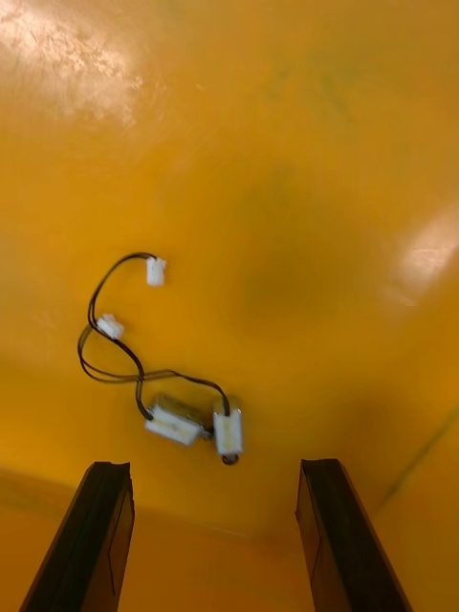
What distance separates point (14, 282) from the camera in mm? Answer in a sentence. From the viewpoint of this photo, point (14, 282) is 127 mm away.
Of point (78, 149) and point (279, 426), is the latter farther from the camera? Reply YES or NO. YES
Is point (16, 411) less than 300 mm out from the lens? Reply YES or NO. YES
Depth estimate for point (76, 561), please. Measure in mm. Answer in a sentence. In camera coordinates, point (76, 561) has a depth of 70 mm.
Give me the difference in range between point (388, 371) and point (33, 80), the first being farther. Measure in mm. Answer in a sentence. Point (388, 371) sits deeper in the scene than point (33, 80), by 47 mm.
